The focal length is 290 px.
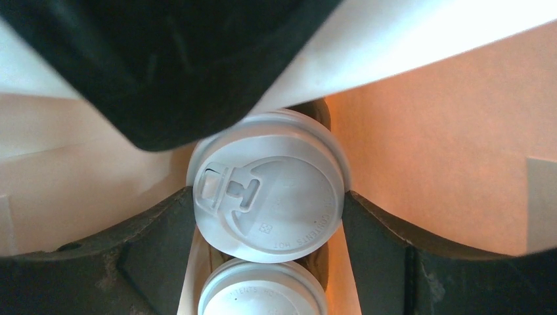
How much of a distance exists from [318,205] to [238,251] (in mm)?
49

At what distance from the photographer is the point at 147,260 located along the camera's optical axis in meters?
0.09

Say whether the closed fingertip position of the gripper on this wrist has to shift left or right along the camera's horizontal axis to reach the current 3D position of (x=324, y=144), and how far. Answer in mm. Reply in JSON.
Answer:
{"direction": "right", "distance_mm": 28}

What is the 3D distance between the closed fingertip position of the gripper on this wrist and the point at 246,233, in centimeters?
2.3

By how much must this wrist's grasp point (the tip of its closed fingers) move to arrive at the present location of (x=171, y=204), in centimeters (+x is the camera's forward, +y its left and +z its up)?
(-3.2, 4.0, 0.0)

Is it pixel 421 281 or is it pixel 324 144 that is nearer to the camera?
pixel 421 281

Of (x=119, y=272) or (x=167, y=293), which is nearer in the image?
(x=119, y=272)

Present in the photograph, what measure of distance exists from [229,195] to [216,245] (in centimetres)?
3.1

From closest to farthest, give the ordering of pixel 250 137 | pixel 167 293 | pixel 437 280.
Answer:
pixel 437 280 < pixel 167 293 < pixel 250 137

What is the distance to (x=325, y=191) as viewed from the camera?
0.464 feet

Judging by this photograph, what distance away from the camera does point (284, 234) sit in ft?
0.48

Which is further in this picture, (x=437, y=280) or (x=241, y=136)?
(x=241, y=136)

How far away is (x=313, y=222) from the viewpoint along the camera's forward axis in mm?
146

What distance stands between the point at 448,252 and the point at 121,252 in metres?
0.08

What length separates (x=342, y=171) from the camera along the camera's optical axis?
148 millimetres

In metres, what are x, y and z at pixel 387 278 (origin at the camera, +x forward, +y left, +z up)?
(0.090, -0.036, -0.037)

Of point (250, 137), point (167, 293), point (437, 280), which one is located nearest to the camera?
point (437, 280)

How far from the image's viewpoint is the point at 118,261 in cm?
7.3

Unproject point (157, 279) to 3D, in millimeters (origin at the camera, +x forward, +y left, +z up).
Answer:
(97, 40, -41)

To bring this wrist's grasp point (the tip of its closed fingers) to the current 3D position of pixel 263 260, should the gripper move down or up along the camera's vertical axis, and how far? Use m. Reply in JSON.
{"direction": "down", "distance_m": 0.036}

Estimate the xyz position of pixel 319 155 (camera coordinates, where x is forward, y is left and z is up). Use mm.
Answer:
(136, -21, 3)

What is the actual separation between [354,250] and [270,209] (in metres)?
0.04

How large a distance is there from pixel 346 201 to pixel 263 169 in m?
0.04

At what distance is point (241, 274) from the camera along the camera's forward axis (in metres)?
0.16

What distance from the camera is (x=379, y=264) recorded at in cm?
9.6

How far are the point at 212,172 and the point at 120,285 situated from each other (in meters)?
0.07

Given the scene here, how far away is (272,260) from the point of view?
0.503ft
